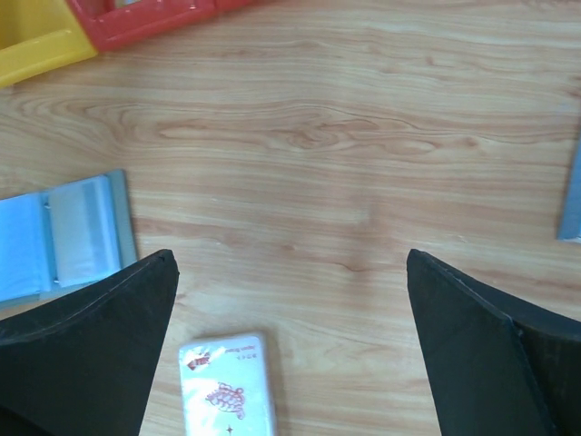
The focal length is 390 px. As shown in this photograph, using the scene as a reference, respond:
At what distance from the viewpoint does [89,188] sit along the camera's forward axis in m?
0.36

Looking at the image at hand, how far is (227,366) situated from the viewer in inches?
12.08

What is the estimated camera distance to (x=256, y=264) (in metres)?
0.34

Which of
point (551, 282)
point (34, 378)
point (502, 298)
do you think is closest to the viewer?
point (34, 378)

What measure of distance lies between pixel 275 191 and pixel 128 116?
166mm

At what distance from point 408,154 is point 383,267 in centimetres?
10.1

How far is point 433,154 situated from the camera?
338 millimetres

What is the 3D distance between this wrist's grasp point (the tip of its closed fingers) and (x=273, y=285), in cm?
19.6

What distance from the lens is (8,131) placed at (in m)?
0.40

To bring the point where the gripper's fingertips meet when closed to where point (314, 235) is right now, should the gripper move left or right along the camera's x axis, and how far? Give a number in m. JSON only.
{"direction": "right", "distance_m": 0.027}

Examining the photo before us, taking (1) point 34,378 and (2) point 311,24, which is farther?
(2) point 311,24

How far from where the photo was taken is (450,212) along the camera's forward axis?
330 mm

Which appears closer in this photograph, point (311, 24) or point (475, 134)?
point (475, 134)

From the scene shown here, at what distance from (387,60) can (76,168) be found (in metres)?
0.32

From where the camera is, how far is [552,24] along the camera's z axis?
34.1cm

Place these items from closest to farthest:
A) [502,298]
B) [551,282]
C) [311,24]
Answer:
[502,298], [551,282], [311,24]

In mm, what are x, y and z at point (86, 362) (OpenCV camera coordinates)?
(-46, 32, 87)

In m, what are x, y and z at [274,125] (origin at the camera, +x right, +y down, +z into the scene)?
(-0.015, -0.085, 0.360)

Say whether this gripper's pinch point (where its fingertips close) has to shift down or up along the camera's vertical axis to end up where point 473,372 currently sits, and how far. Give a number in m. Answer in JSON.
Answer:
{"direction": "down", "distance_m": 0.020}

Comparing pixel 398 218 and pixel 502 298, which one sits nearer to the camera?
pixel 502 298

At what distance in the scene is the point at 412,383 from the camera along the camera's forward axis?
315mm

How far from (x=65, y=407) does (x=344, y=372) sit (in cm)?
27.5

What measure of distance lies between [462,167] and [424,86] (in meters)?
0.08

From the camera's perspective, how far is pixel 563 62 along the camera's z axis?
335 mm

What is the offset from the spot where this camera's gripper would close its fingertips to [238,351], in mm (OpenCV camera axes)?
(-35, 88, 158)

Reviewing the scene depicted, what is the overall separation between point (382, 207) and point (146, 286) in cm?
25.2

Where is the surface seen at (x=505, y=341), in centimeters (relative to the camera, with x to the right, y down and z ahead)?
(4.4, 2.6, 8.0)
